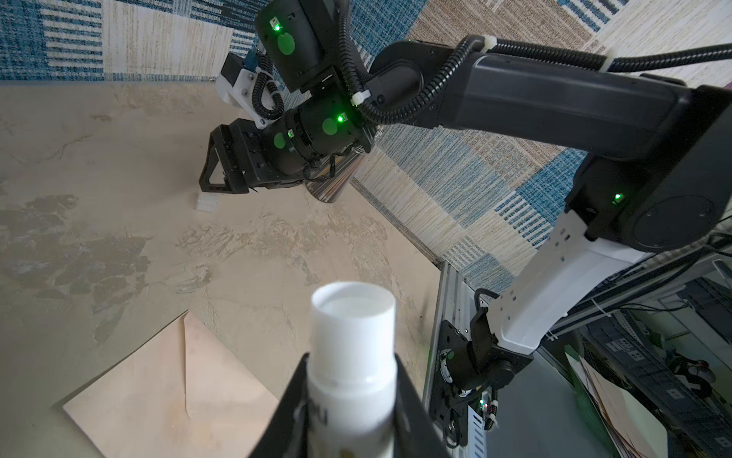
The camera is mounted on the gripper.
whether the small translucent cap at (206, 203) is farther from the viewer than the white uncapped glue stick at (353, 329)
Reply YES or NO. YES
